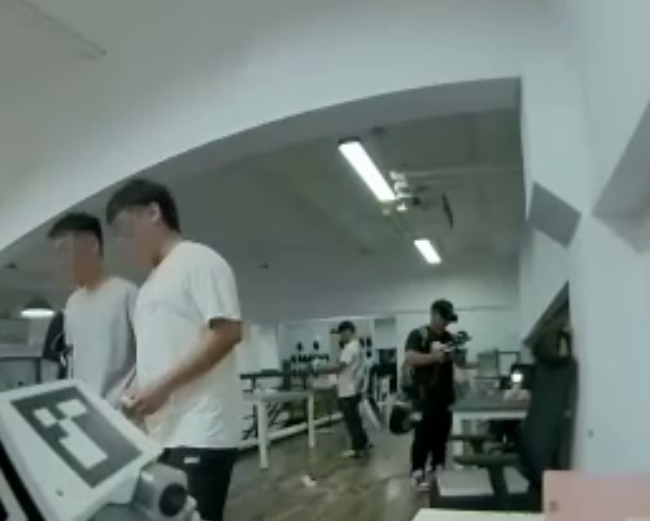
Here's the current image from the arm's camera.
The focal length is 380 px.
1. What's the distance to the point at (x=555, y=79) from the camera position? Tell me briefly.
In camera coordinates, the point at (x=555, y=79) has a depth of 129.9 centimeters.
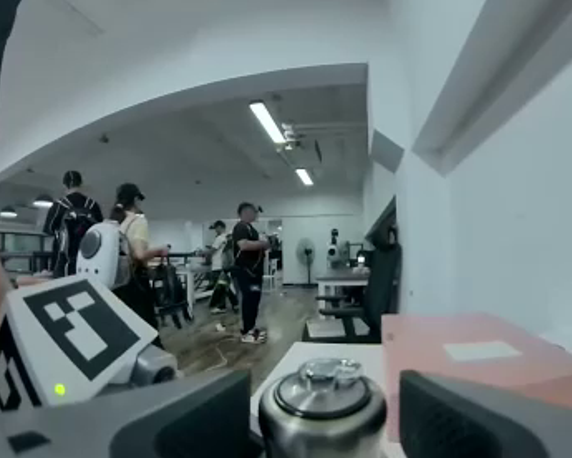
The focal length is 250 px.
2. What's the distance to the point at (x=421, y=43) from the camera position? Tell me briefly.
In camera coordinates, the point at (x=421, y=43) has a depth of 79.8 centimeters.
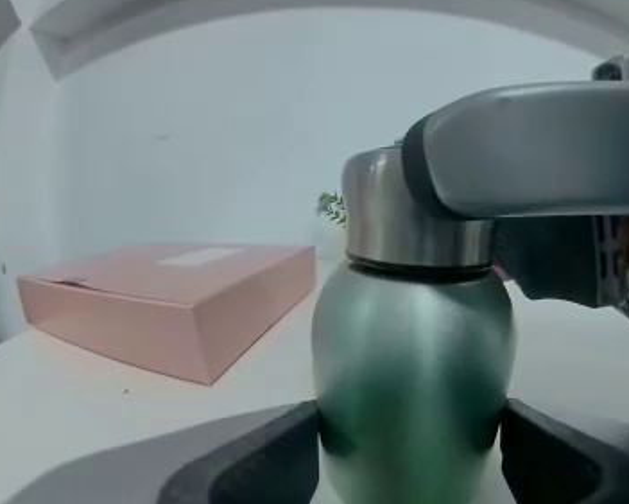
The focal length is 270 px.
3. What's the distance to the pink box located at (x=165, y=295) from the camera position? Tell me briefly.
In camera coordinates, the pink box located at (x=165, y=295) has a depth of 19.1 centimeters.
